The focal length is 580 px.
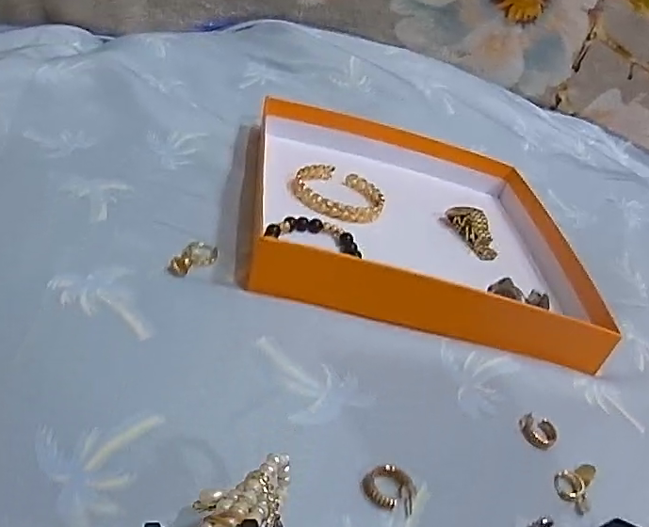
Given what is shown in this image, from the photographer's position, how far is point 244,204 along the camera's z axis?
0.339 m

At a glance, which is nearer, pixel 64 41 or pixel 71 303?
pixel 71 303

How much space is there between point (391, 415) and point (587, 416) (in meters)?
0.121

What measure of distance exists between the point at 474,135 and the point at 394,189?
5.98 inches

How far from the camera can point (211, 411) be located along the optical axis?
0.201 m

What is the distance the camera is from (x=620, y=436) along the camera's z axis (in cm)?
27.2

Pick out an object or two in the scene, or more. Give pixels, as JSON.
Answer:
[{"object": "pearl bracelet", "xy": [223, 526]}]

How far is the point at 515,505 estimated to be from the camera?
0.208 meters

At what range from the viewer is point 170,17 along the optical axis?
531 millimetres

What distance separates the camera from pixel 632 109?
64.6cm

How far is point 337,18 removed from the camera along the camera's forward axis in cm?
56.2

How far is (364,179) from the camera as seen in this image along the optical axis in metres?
0.396

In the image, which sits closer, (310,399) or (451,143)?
(310,399)

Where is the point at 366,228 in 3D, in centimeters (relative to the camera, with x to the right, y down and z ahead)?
(2.6, -2.2, 35.8)

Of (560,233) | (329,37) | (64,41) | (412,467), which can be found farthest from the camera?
(329,37)

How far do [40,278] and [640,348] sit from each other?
37.0 centimetres

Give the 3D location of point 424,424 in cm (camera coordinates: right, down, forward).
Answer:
(4.2, 6.4, 23.0)

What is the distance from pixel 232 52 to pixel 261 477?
1.460ft
